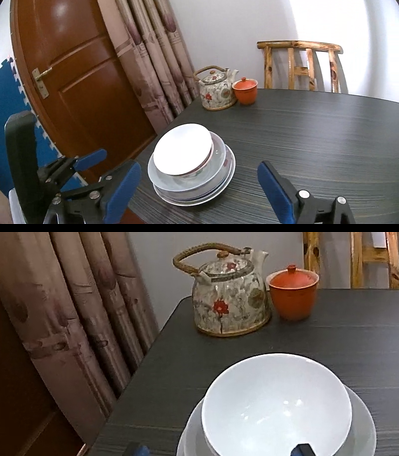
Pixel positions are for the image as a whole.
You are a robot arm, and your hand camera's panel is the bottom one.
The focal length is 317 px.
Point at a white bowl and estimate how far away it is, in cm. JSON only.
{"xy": [276, 420], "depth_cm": 22.5}
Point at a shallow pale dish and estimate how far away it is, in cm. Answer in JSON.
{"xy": [359, 436], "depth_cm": 21.5}
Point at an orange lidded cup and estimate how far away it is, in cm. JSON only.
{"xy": [294, 294], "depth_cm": 47.4}
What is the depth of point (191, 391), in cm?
41.6
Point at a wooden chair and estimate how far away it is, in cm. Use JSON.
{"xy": [393, 252], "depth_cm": 62.7}
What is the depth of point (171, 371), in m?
0.46
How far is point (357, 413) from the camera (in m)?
0.23
